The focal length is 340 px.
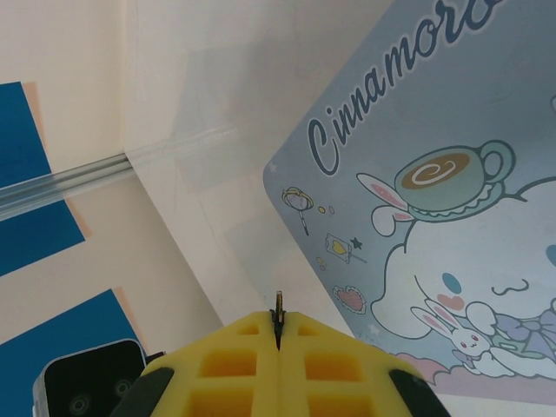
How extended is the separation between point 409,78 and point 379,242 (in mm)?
64

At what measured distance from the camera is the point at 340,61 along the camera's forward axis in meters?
0.207

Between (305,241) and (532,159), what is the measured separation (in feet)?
0.352

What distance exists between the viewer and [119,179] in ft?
2.406

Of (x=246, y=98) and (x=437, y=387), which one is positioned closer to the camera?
(x=437, y=387)

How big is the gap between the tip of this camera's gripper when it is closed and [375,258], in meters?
0.063

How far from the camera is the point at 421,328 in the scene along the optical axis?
0.449 ft

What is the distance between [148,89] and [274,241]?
0.280 meters

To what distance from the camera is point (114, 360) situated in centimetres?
16.2

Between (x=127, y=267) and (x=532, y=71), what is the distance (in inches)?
27.74

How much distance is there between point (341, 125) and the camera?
0.417 feet

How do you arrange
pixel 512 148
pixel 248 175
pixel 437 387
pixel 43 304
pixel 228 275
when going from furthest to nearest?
pixel 43 304
pixel 228 275
pixel 248 175
pixel 437 387
pixel 512 148

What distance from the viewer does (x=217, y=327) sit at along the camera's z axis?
68.4 cm

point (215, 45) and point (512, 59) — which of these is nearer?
point (512, 59)

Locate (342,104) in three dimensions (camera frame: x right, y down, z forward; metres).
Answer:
(0.024, -0.037, 0.123)

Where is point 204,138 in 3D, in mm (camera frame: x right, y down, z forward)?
(-80, -78, 387)

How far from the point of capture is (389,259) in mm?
135

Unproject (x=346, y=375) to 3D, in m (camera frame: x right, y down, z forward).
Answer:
(0.015, 0.035, 0.070)

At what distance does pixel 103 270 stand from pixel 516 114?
70.4 cm

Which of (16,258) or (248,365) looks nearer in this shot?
(248,365)

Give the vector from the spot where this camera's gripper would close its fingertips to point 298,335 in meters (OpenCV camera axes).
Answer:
(0.004, -0.005, -0.017)

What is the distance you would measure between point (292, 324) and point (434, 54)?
8.1 centimetres

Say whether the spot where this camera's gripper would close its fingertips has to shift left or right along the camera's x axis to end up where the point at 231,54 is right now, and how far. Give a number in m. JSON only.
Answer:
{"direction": "left", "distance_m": 0.039}

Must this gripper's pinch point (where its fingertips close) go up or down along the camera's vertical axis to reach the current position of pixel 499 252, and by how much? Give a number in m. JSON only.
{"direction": "up", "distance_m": 0.021}

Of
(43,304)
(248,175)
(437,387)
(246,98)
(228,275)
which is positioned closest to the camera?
(437,387)

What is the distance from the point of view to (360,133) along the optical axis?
12.1 cm

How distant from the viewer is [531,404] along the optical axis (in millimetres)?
116
